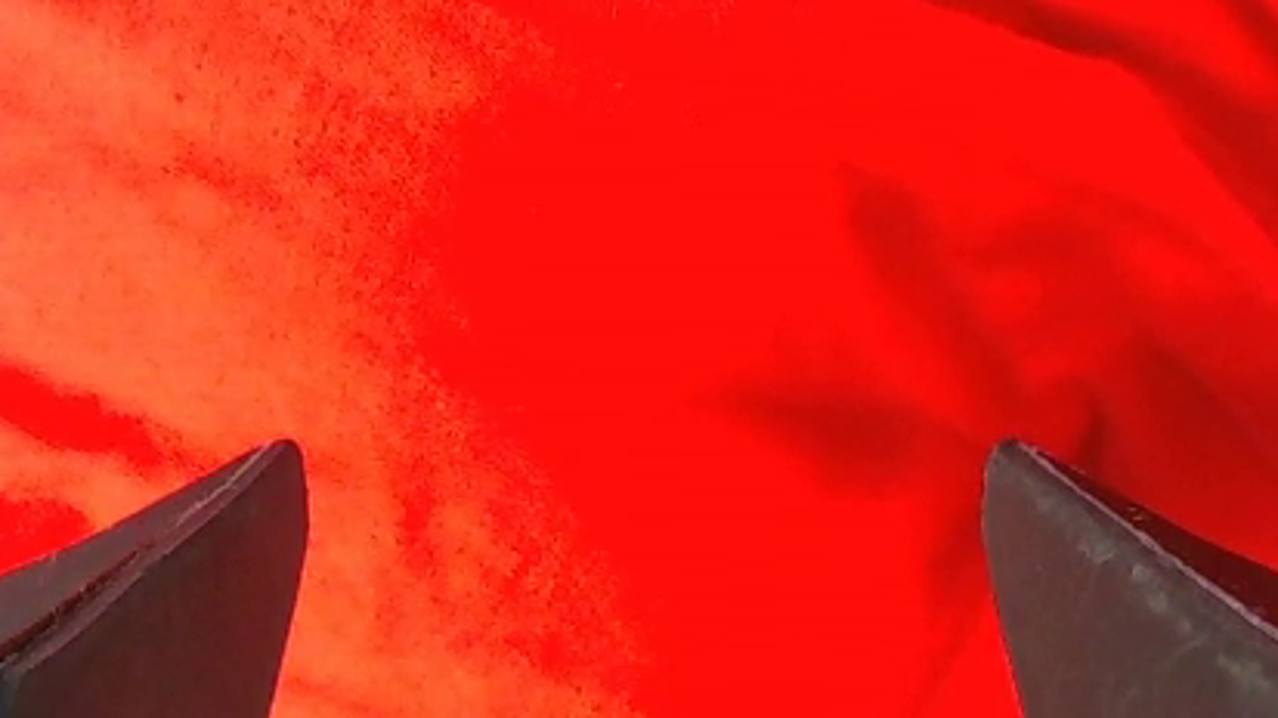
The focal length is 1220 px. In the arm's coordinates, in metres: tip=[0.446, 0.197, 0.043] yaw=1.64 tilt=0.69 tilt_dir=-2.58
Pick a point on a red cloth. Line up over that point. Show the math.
Red cloth: pixel (645, 57)
Spot straight below the gripper: (709, 401)
Offset right in the picture ≈ -0.009 m
Offset up in the picture ≈ 0.048 m
Picture right, in the arm's axes = (cos(yaw), sin(yaw)) = (cos(1.64), sin(1.64)) = (-0.069, 0.998)
Picture up, in the arm's axes = (-sin(yaw), cos(yaw)) = (-0.998, -0.069)
Move = offset right * picture right + offset up * picture up = -0.009 * (-0.069, 0.998) + 0.048 * (-0.998, -0.069) = (-0.047, -0.012) m
Goal = tip + move = (0.446, 0.197) + (-0.047, -0.012) = (0.399, 0.185) m
Length of the move = sqrt((-0.047)^2 + (-0.012)^2) = 0.049 m
Lined up already (within 0.02 m)? 0.049 >= 0.02, so no
